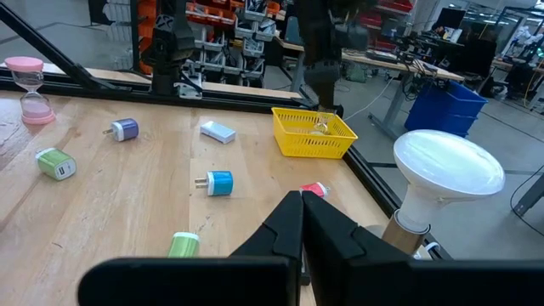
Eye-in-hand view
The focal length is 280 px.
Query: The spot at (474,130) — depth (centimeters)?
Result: 348.6
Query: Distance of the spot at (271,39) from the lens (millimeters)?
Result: 2110
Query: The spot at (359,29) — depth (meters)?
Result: 0.456
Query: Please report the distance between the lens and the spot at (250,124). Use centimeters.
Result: 61.9
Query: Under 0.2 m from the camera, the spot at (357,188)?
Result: no
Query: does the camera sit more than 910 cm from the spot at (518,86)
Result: no
